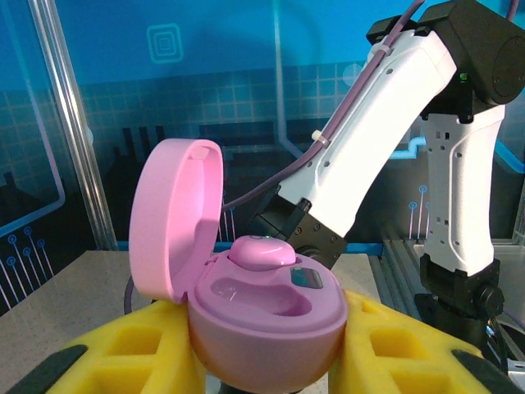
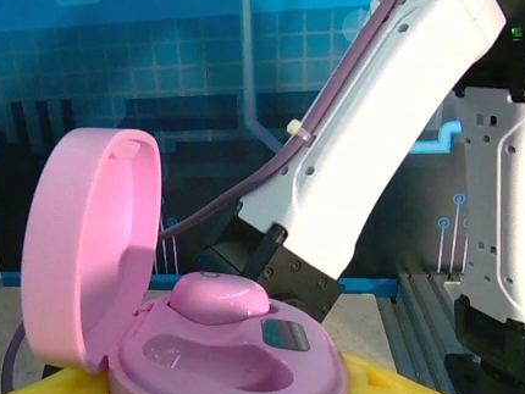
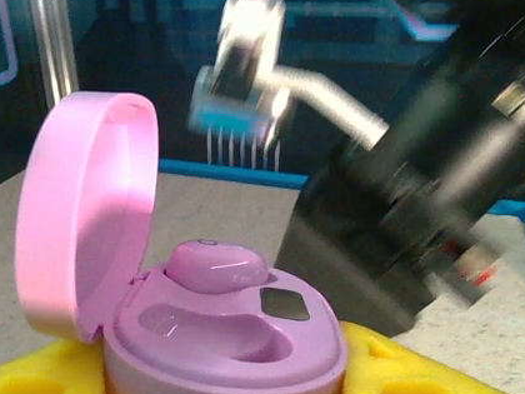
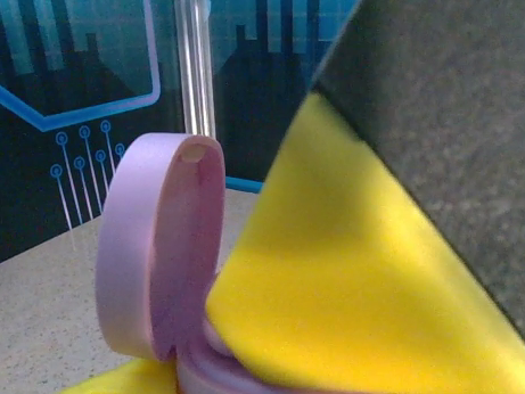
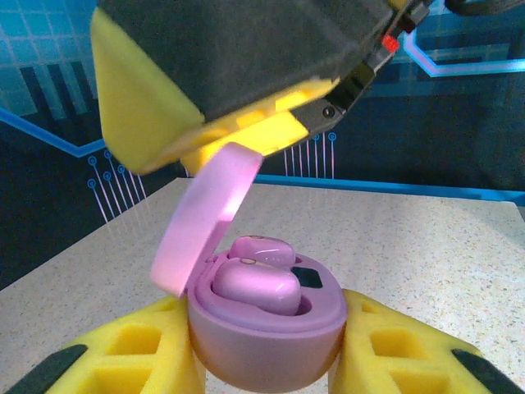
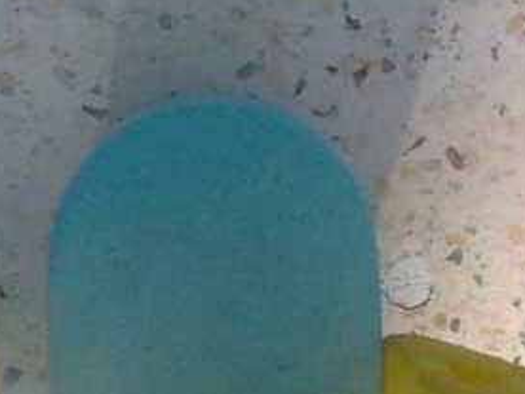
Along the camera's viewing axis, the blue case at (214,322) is 8.8 cm out.
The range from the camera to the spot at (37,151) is 10.8 cm.
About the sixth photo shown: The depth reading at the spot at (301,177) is 8.7 cm.
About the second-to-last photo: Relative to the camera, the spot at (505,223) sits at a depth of 47.2 cm.
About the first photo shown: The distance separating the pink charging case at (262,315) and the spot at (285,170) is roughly 23.5 cm.
